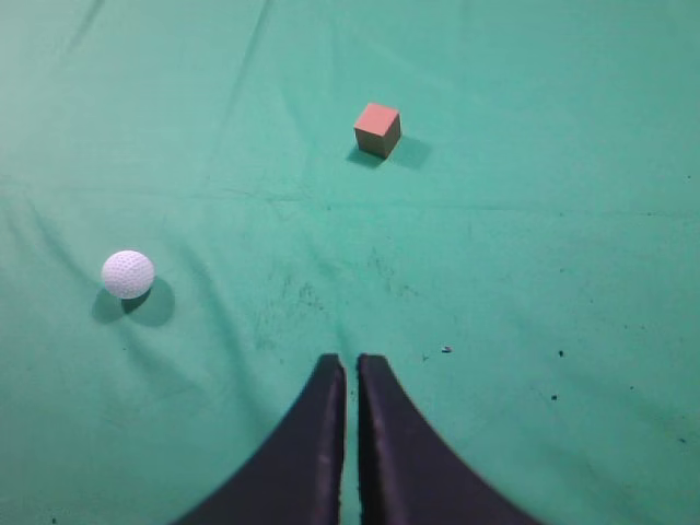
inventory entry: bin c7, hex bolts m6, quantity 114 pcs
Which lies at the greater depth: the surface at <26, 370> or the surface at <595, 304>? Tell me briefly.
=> The surface at <26, 370> is more distant.
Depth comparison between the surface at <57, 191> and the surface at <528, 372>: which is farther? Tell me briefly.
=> the surface at <57, 191>
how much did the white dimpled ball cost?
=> i can't tell the price of the ball from a photo.
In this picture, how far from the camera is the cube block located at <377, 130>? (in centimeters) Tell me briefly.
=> About 46.1 cm from the camera.
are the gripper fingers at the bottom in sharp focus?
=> no, they're blurry
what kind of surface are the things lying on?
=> a green, creased surface with dark specks
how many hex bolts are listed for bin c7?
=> 114 pcs
